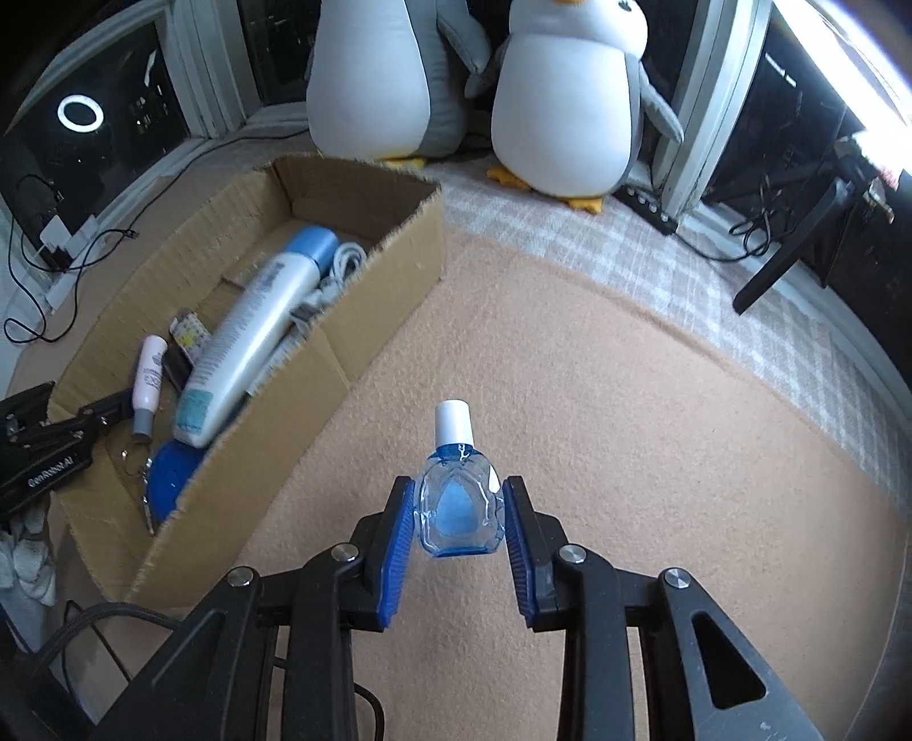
> Does the power strip fail to be nearer the lens than the white cap at column 451, row 418?
Options: yes | no
yes
> Using column numbers that increase to the right, is the column of the white cap at column 451, row 418 the smaller number compared with the power strip?
Options: yes | no
yes
> In photo terms, if a rope tied to the power strip is pulled rightwards, does the power strip move away from the centre or toward the centre?
Options: away from the centre | toward the centre
away from the centre
> With equal real widths, which would appear narrower in the image: the white cap at column 451, row 418 or the power strip?
Options: the white cap | the power strip
the power strip
